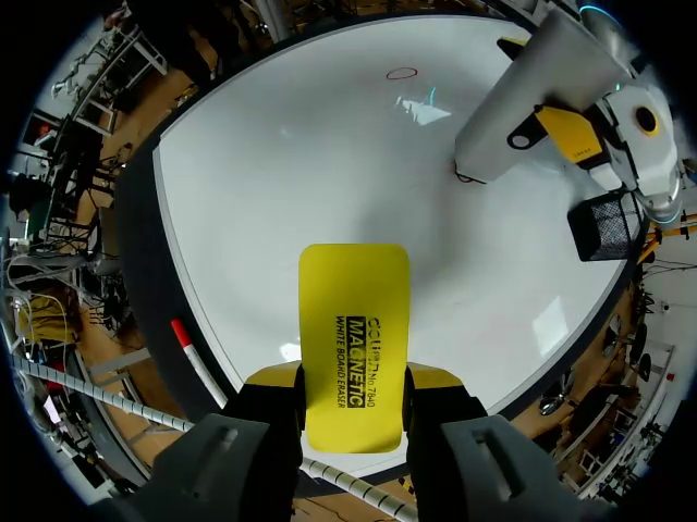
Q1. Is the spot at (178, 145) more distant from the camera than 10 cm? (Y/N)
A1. Y

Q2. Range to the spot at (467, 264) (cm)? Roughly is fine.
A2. Approx. 21 cm

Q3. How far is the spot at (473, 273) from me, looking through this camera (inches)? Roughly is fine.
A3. Approx. 8 in

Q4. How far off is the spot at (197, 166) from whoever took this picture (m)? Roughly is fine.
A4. Approx. 0.22 m

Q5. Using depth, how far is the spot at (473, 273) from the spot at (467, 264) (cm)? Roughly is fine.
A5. Approx. 1 cm

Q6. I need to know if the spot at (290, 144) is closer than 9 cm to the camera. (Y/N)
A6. N

